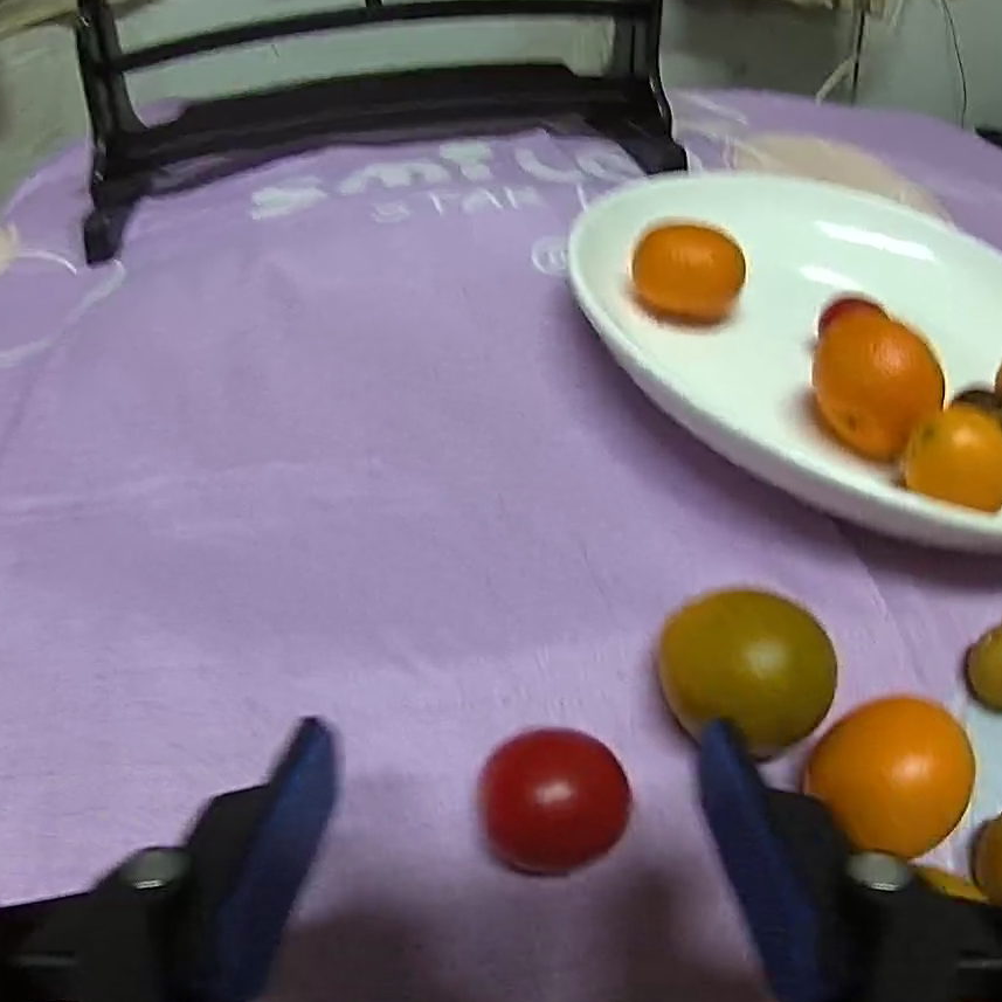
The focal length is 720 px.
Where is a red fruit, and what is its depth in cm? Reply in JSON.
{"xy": [552, 800], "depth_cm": 12.6}
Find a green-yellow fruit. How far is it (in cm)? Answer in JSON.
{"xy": [745, 670], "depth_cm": 13.8}
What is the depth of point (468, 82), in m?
0.382
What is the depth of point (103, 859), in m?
0.130
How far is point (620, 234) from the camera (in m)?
0.278
